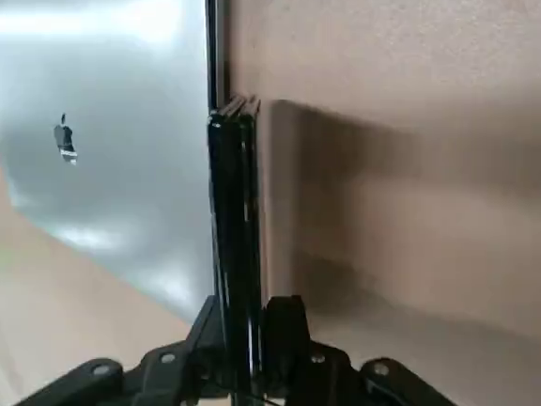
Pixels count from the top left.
Is distance camera to the point at (398, 129) smaller than 20 cm? True or false? true
Is distance camera to the point at (134, 308) smaller than 50 cm? True or false? true
Is distance camera to the point at (40, 377) smaller than 40 cm? True or false? false
Is distance camera to the point at (147, 95) smaller than 10 cm? True or false? false
